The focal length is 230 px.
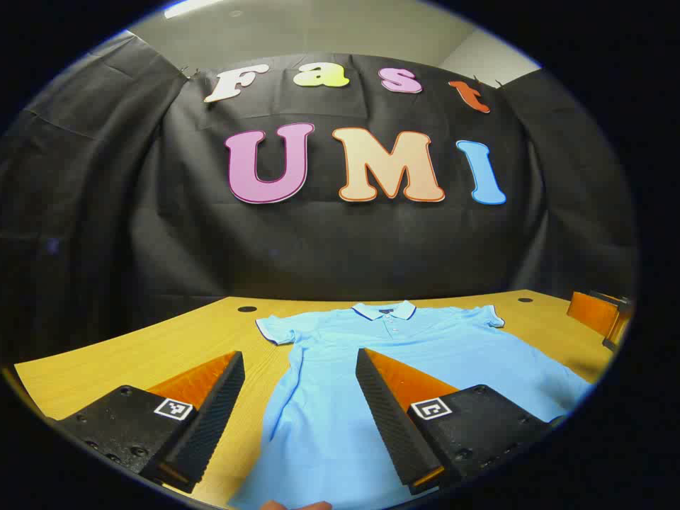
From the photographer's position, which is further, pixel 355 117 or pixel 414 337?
pixel 355 117

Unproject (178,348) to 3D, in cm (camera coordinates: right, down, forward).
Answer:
(-26.4, 18.1, 27.8)

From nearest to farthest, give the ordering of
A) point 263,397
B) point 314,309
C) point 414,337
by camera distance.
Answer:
point 263,397 < point 414,337 < point 314,309

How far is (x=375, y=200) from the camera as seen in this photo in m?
0.66

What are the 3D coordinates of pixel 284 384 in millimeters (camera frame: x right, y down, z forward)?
(-58, 172, 220)

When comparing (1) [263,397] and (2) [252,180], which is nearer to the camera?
(1) [263,397]

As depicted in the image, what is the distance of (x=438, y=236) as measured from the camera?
2.175ft

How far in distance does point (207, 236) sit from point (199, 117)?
57.0 cm

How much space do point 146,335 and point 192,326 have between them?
108mm

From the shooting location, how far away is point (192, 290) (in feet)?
2.12

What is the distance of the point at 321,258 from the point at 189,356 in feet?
1.58

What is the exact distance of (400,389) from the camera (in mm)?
88

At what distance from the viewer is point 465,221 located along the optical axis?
0.66 metres

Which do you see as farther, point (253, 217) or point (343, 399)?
point (253, 217)

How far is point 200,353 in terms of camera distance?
0.28m

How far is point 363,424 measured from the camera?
6.01 inches

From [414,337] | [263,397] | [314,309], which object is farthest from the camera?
[314,309]

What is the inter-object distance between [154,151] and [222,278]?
2.114 ft

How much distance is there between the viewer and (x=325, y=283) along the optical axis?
682 mm

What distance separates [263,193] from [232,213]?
12.3 centimetres

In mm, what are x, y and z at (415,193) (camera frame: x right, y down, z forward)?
(238, -212, 653)

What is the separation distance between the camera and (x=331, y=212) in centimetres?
66.2

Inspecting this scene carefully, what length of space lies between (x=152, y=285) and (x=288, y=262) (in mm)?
516
